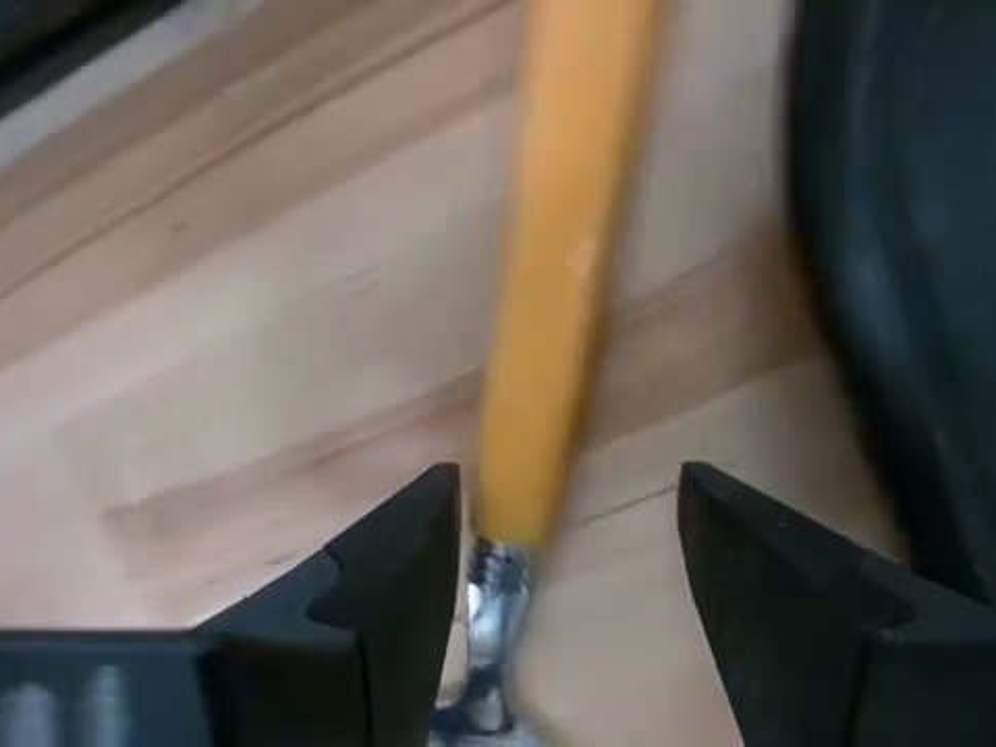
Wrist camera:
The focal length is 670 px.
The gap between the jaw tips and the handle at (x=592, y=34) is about 68 mm.
